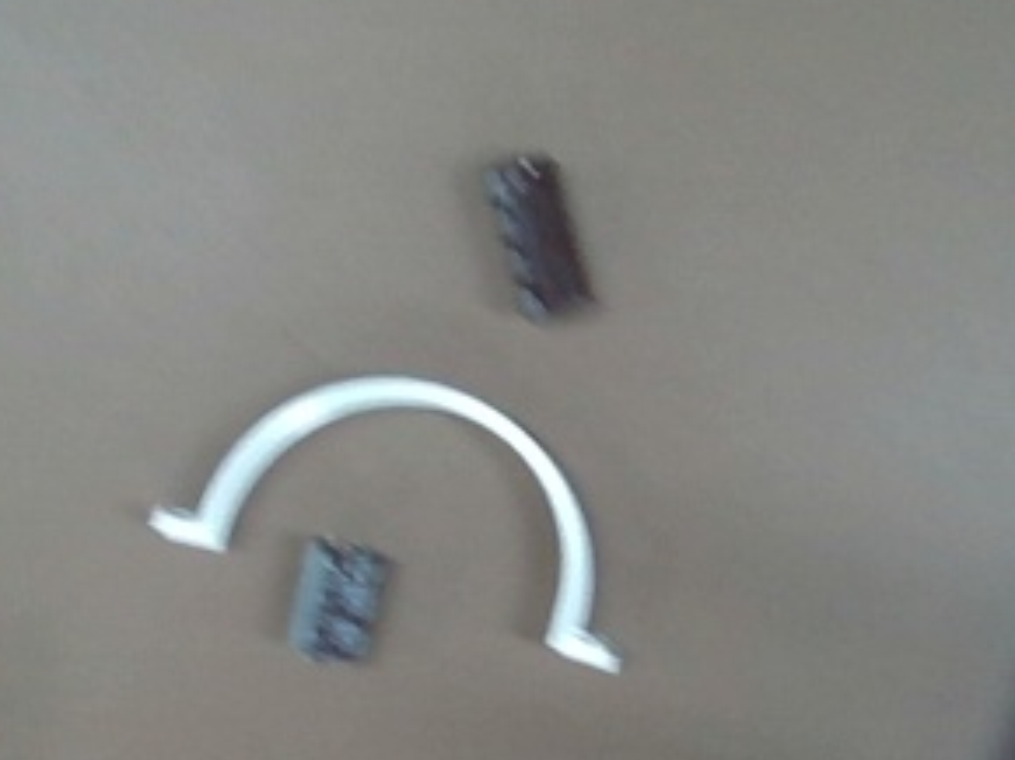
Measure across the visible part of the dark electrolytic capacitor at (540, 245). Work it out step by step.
True size ≈ 6.3 cm
Endpoints: (517, 160), (558, 312)
Size in the image = sqrt((558 - 517)^2 + (312 - 160)^2) = 157 px
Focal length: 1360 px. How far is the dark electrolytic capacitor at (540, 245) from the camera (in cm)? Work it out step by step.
Depth = focal length * true size / size in the image = 1360 * 6.3 / 157 = 54.6 cm
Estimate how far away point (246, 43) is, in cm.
55.7
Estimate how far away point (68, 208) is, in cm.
56.6
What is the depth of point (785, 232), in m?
0.570
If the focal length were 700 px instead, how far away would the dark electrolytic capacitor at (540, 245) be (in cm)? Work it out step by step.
Depth = focal length * true size / size in the image = 700 * 6.3 / 157 = 28.1 cm
